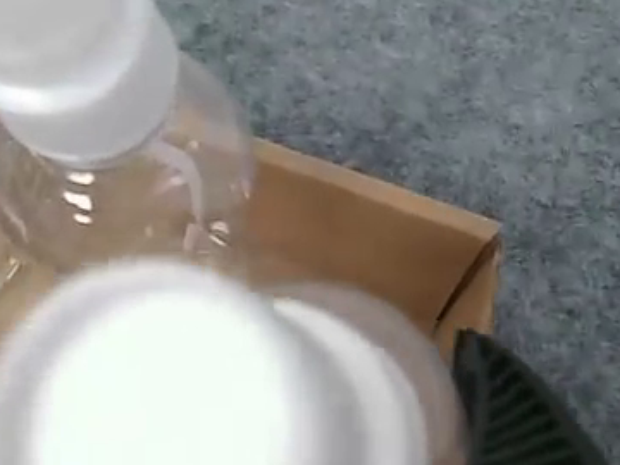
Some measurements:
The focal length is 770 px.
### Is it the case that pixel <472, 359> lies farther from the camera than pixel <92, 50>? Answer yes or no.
Yes

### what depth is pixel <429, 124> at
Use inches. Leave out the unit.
8.8

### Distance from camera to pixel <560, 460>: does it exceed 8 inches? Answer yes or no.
No

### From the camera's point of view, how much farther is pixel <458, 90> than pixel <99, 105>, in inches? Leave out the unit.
5.5

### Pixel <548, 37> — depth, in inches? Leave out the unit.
9.3

